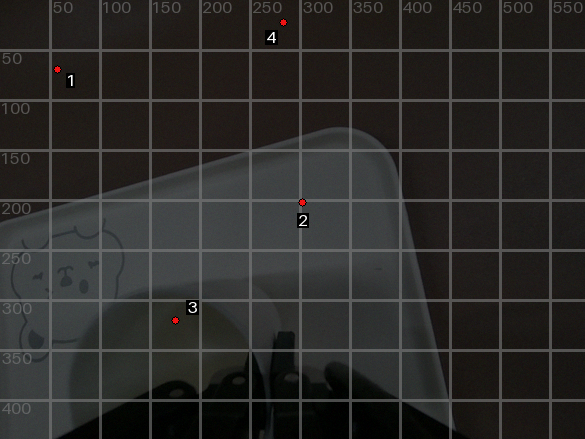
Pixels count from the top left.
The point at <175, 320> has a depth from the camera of 18.5 cm.
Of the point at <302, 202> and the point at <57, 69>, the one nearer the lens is the point at <302, 202>.
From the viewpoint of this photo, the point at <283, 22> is 22.6 cm away.
